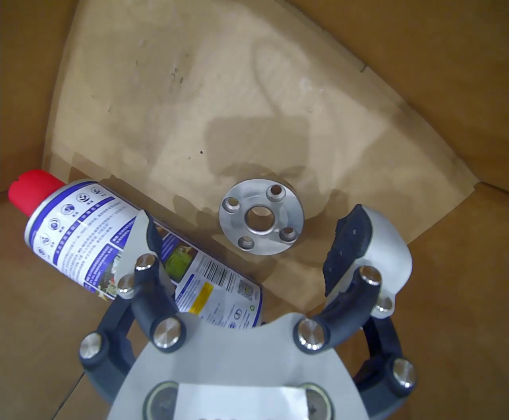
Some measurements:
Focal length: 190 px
Operator: I need the width of the round metal flange at (260, 213).
Robot: 55 millimeters.
Operator: What's the distance to the spray can from the camera position?
Robot: 107 millimeters.
Operator: What depth does the camera see the round metal flange at (260, 213) at?
Robot: 133 millimeters.
